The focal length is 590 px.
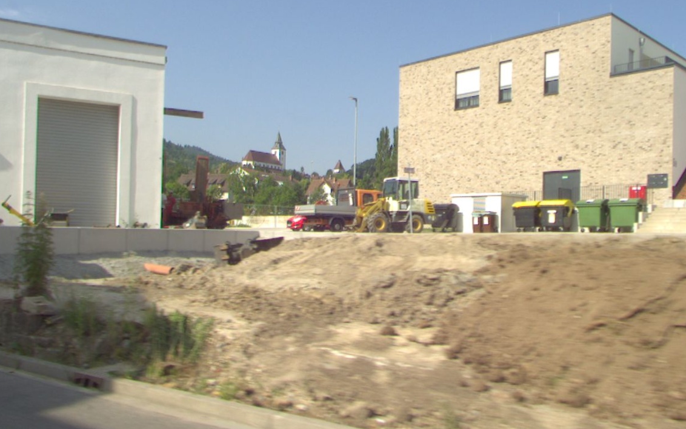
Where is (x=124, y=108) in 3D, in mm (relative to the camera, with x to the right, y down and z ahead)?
(-7003, -3275, 19264)

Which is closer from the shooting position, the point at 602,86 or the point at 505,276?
the point at 505,276

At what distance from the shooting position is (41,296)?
7.39 meters

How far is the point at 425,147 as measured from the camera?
132 ft

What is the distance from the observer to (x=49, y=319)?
7225 millimetres

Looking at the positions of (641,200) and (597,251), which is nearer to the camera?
(597,251)

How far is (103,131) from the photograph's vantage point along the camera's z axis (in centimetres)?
1941

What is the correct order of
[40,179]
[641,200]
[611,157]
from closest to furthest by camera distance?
[40,179] → [641,200] → [611,157]

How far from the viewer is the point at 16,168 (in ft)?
58.6

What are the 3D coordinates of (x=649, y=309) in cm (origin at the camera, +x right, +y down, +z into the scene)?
(280, 84, 538)

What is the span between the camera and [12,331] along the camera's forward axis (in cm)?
725

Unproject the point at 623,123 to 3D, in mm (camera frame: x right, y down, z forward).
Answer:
(14520, -4482, 30404)

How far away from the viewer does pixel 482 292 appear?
24.9ft

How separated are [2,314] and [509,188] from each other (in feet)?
103

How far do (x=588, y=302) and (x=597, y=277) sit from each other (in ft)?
1.45

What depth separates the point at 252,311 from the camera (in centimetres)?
786

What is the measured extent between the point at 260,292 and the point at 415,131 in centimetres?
3398

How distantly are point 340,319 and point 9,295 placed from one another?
4362mm

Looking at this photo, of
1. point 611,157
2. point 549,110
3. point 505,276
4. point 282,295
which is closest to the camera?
point 505,276

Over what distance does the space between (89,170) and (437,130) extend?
25.2 metres

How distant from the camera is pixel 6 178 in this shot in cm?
1775

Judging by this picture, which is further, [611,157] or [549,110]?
[549,110]

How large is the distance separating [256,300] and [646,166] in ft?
89.3
